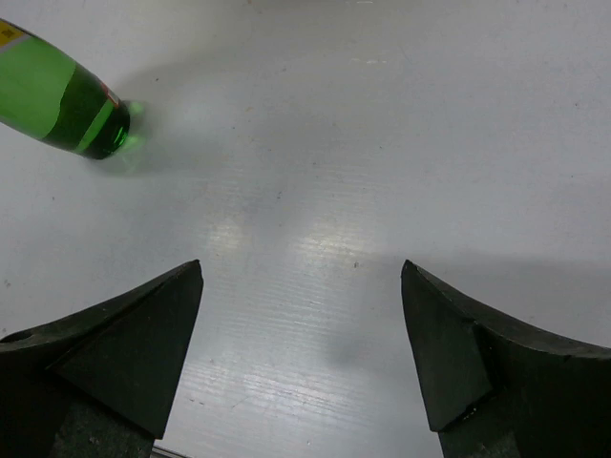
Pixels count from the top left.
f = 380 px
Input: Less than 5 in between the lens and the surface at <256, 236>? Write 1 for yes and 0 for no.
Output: 0
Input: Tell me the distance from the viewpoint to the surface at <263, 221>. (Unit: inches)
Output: 10.4 in
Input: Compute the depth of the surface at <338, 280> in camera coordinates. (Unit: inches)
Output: 9.4 in
